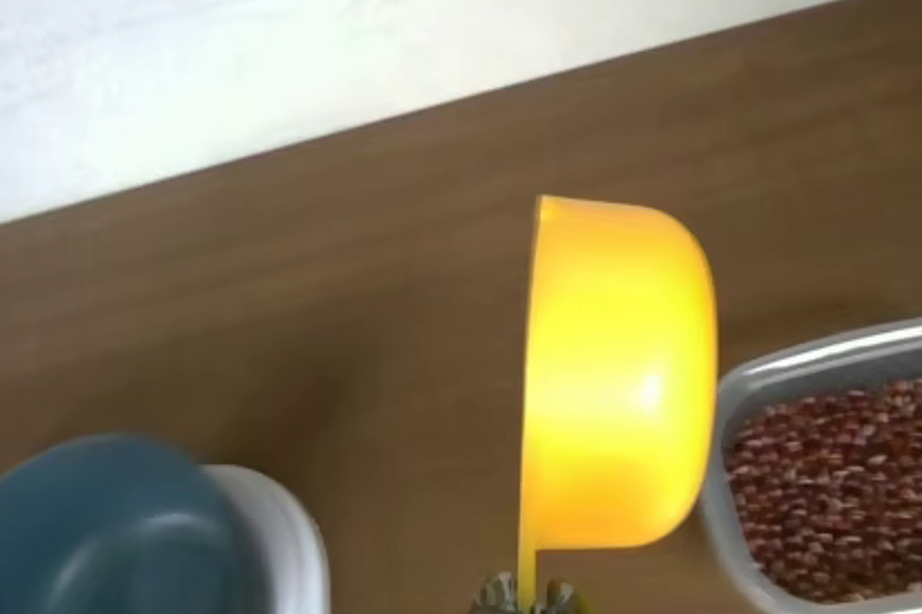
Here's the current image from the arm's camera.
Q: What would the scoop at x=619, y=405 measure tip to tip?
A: 5.3 centimeters
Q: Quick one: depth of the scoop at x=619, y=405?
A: 9.9 centimeters
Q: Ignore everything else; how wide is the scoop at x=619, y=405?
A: 2.7 centimeters
